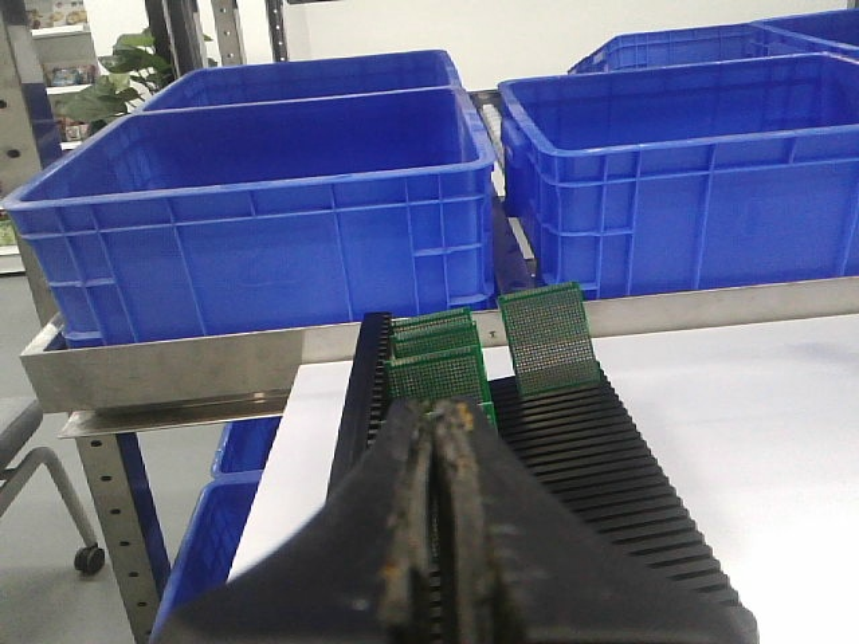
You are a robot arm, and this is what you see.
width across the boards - 5.9 centimeters
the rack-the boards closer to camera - The rack
